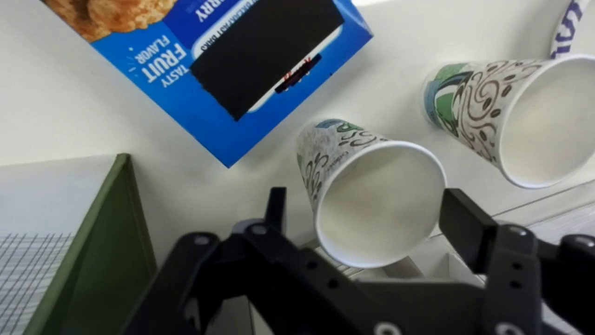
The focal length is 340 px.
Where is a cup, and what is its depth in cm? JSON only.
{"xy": [511, 106], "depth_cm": 20.3}
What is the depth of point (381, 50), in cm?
28.7
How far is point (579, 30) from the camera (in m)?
0.32
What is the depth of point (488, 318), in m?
0.07
